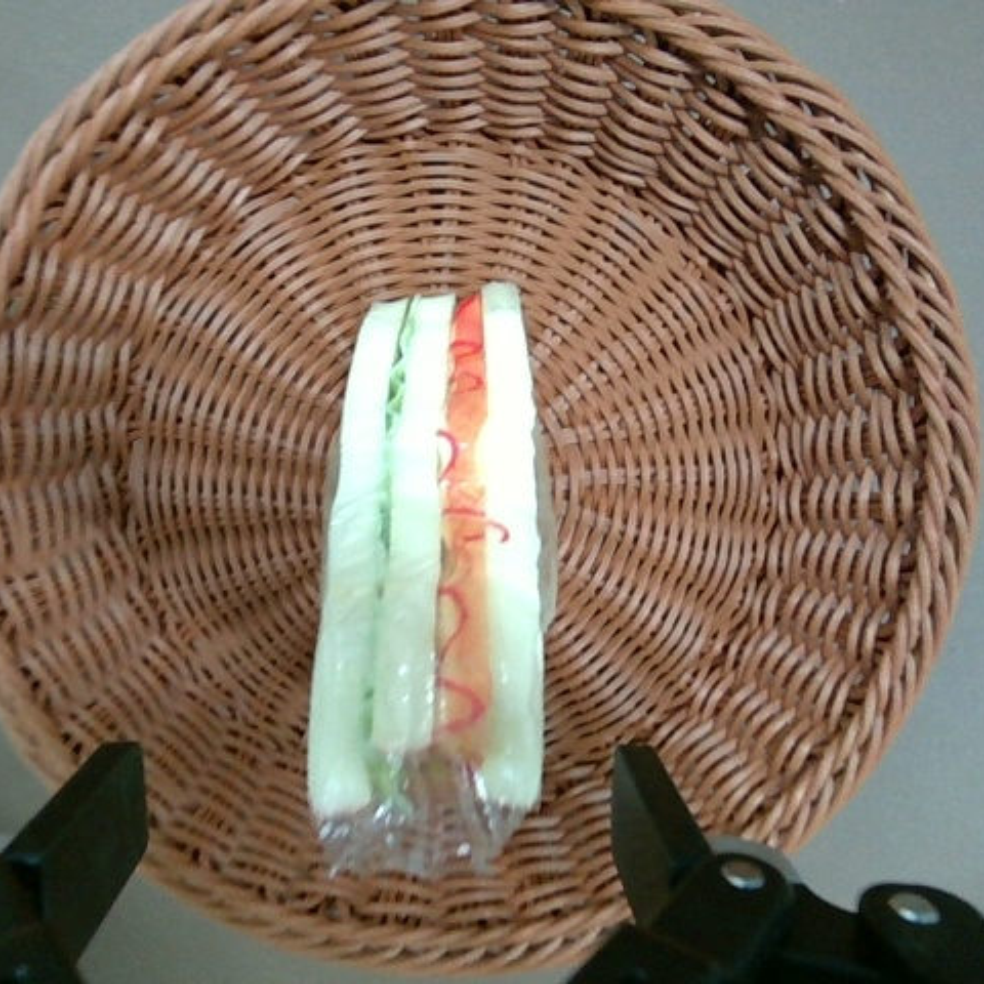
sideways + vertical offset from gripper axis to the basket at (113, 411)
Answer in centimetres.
9.5 cm to the left, then 6.5 cm up.
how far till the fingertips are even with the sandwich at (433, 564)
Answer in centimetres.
2.3 cm.
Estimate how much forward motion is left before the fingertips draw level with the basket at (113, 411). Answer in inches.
4.3 in.
